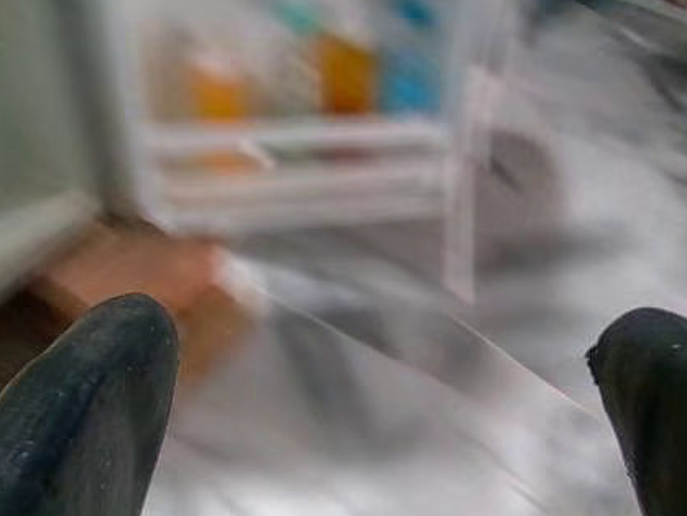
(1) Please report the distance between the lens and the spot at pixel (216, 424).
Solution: 0.885m
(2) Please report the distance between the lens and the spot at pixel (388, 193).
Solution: 0.814m
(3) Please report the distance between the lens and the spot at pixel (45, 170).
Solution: 0.841m
